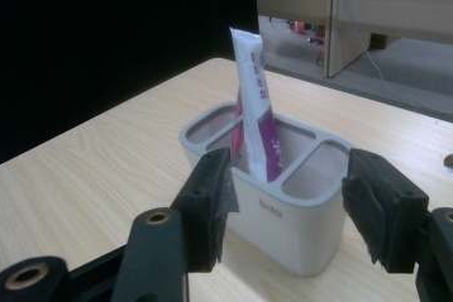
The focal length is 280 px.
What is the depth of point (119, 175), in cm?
38.1
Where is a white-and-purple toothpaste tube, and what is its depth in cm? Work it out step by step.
Pixel: (261, 142)
Edges: (243, 106), (269, 102)
Size in pixels = sqrt((269 - 243)^2 + (106 - 102)^2) = 26 px
Physical size ≈ 2.3 cm
Depth = focal length * physical size / size in pixels = 280 * 2.3 / 26 = 24.8 cm
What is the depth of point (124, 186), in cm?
36.5
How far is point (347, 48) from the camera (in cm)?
182.0
